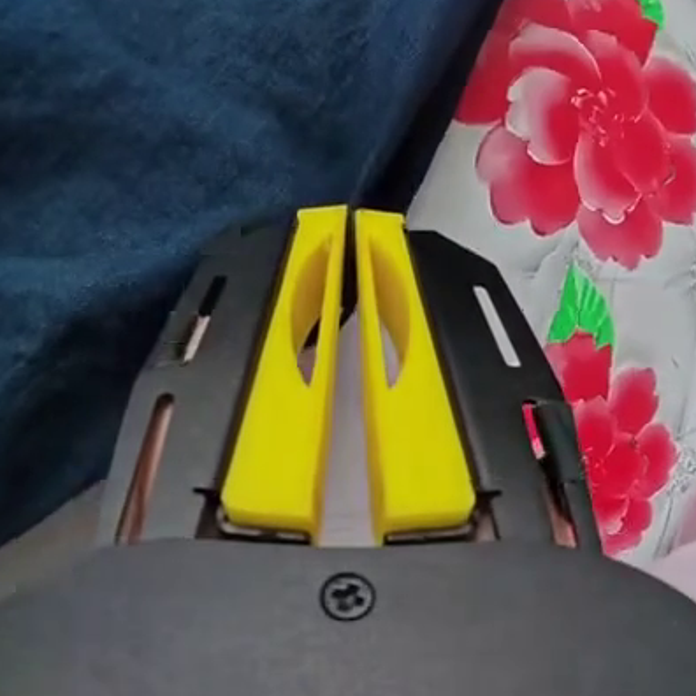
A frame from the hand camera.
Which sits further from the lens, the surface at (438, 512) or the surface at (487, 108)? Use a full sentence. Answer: From the camera's viewpoint, the farther of the surface at (487, 108) and the surface at (438, 512) is the surface at (487, 108).
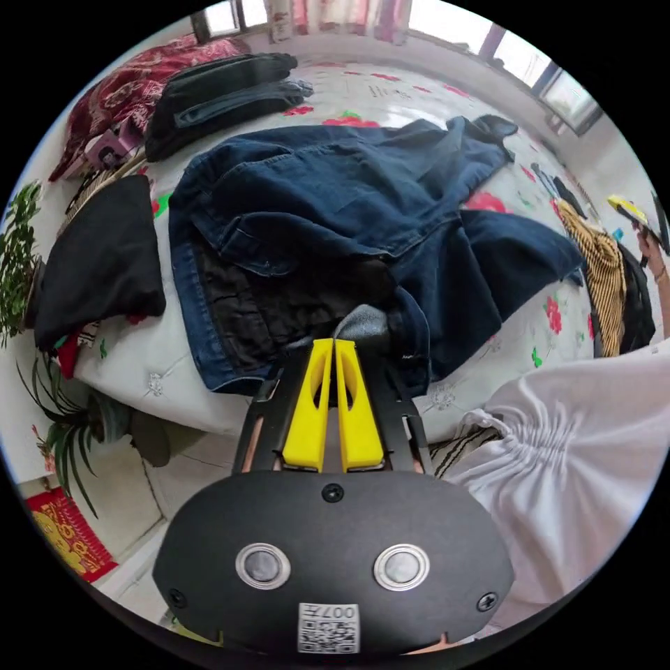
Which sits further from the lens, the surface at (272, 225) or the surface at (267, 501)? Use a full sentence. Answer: From the camera's viewpoint, the farther of the surface at (267, 501) and the surface at (272, 225) is the surface at (272, 225).
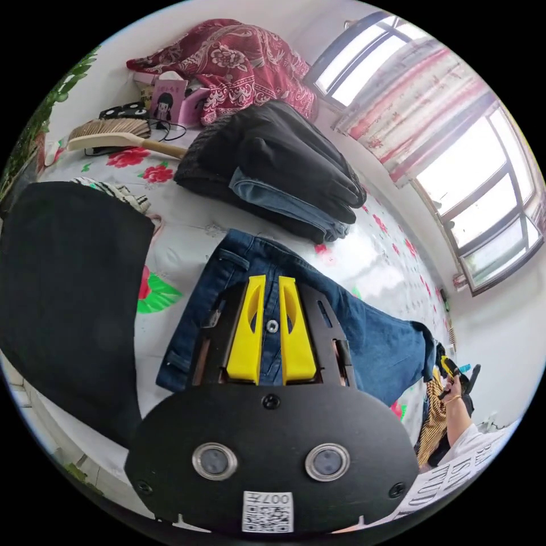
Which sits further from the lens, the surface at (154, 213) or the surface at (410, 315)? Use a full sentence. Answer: From the camera's viewpoint, the farther of the surface at (410, 315) and the surface at (154, 213) is the surface at (410, 315).
